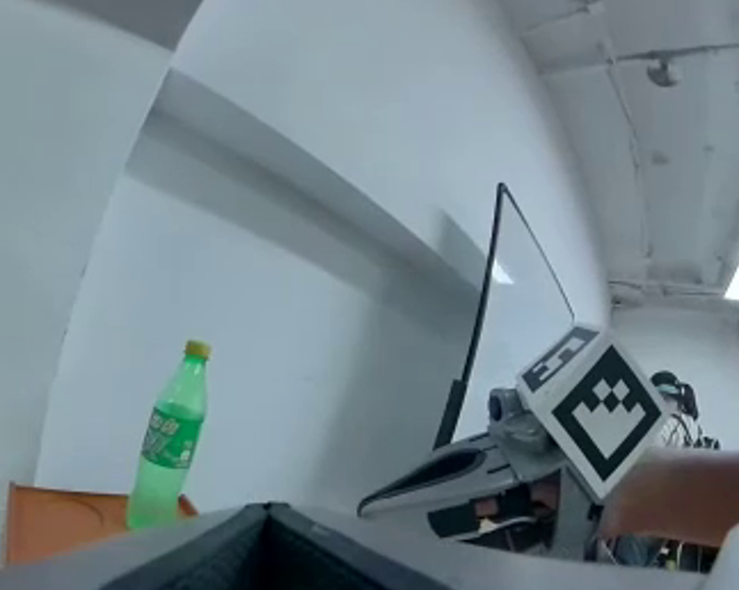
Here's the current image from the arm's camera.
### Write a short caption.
A green plastic bottle stands near a gripper with a black-and-white marker cube in a white room.

### Range to the surface at (509, 508)? Round it. Tell me briefly.
I'd estimate 18 cm.

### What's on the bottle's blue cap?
The cap is yellow, not blue.

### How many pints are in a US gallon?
There are 8 US pints in a US gallon.

### The surface at (126, 197) or the box at (56, 524), farther from camera? Tell me briefly.
Probably the surface at (126, 197).

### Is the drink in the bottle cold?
I can't tell its temperature from the photo.

### What is the depth value of the surface at (346, 188)? Round it. Tell me briefly.
Depth: 79 cm.

### Is it more than 180 cm from the camera to the surface at (435, 69)? Return a boolean.
False

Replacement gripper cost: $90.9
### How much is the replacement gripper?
$90.9

